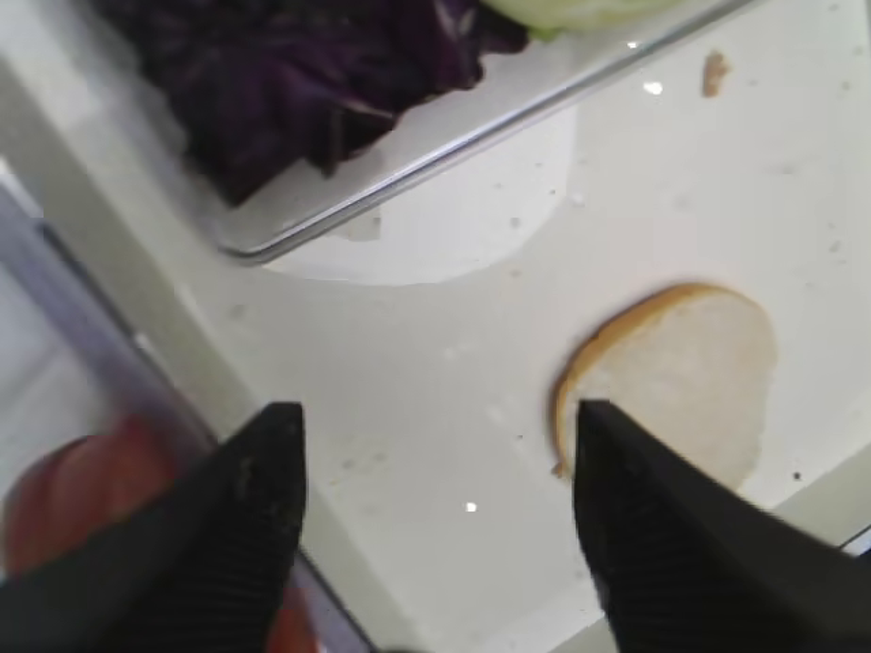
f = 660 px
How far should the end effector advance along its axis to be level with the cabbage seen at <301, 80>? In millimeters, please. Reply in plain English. Estimated 50 mm.
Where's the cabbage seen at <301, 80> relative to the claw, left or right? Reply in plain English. Easy: left.
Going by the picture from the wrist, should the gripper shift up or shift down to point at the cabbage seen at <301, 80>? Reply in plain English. Go up.
